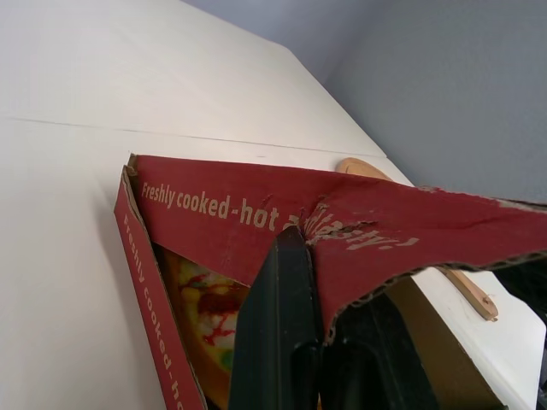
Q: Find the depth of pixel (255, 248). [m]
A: 0.115
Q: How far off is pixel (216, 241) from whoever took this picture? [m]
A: 0.130
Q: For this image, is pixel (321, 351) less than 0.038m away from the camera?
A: No
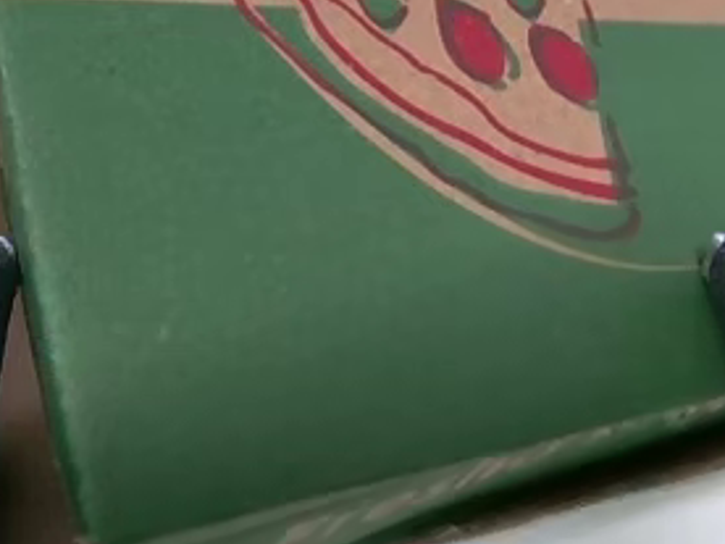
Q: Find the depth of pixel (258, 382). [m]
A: 0.086
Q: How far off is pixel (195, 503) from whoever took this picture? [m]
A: 0.081
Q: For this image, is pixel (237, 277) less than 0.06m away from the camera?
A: No
